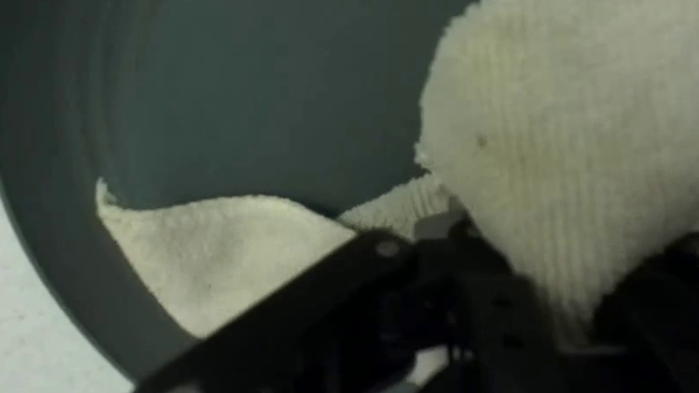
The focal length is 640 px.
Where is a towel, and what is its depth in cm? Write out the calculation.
Position in the image: (635, 69)
Endpoints: (450, 23), (598, 302)
Span in pixels = √((598 - 450)² + (302 - 23)²) = 316 px
Actual span ≈ 6.3 cm
Depth = focal length · actual span / span in pixels = 640 · 6.3 / 316 = 12.8 cm
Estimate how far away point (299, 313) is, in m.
0.102
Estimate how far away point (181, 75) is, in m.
0.211
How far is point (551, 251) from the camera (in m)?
0.117
